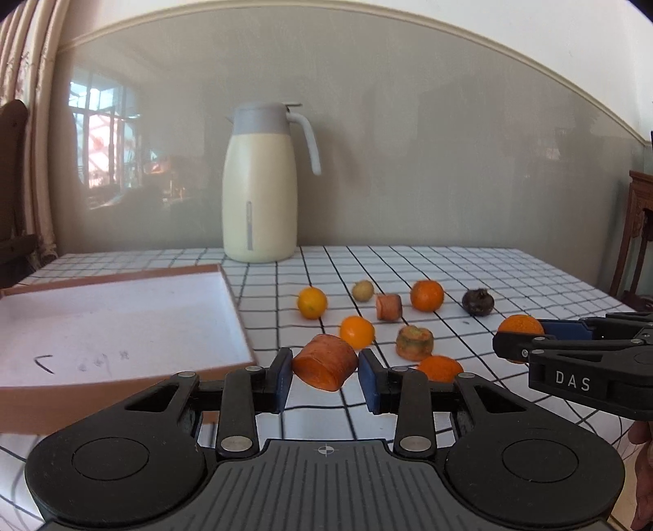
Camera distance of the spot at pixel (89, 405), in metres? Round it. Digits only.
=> 0.14
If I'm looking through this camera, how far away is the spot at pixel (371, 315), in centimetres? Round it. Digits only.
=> 36
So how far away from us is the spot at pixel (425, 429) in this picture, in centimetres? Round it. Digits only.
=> 7
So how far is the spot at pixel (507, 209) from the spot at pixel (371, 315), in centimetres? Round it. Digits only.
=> 60
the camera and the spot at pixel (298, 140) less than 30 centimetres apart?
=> No
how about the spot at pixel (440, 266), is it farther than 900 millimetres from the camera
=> No
